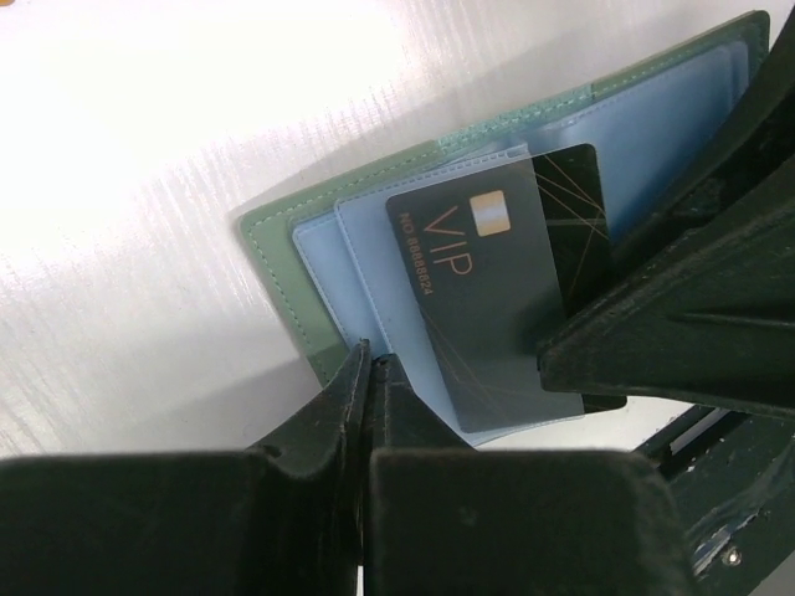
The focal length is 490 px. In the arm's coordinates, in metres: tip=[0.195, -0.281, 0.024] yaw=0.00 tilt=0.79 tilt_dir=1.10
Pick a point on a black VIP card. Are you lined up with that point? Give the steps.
Black VIP card: pixel (498, 276)
Spot straight below the gripper: (366, 355)
Gap right in the picture ≈ 0.025 m
Gap up in the picture ≈ 0.029 m
Picture right, in the arm's axes = (cos(yaw), sin(yaw)) = (cos(0.00), sin(0.00)) = (1.000, 0.000)
Picture up, in the arm's axes = (-sin(yaw), cos(yaw)) = (0.000, 1.000)
Move = gap right × picture right + gap up × picture up = 0.025 × (1.000, 0.000) + 0.029 × (0.000, 1.000) = (0.025, 0.029) m
Goal = tip + move = (0.195, -0.281) + (0.025, 0.029) = (0.220, -0.252) m
Length of the move = √(0.025² + 0.029²) = 0.038 m
Lined up (within 0.02 m)? 0.038 ≥ 0.02, so no
